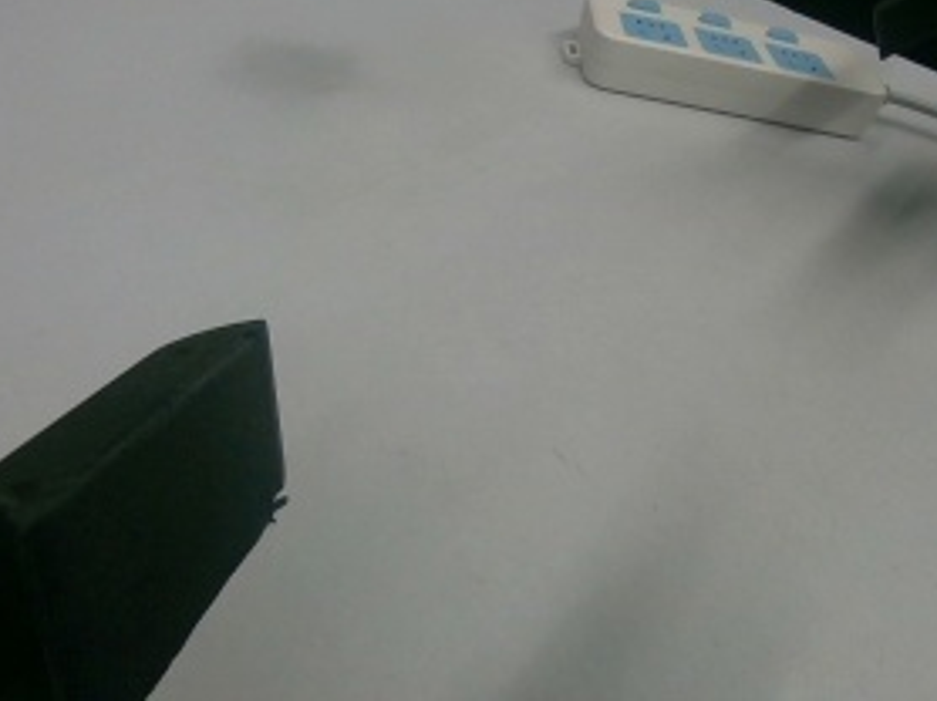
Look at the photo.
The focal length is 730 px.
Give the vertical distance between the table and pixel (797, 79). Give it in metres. 0.026
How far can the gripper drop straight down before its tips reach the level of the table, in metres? 0.087
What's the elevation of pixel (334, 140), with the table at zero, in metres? 0.000
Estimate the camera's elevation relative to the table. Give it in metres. 0.164
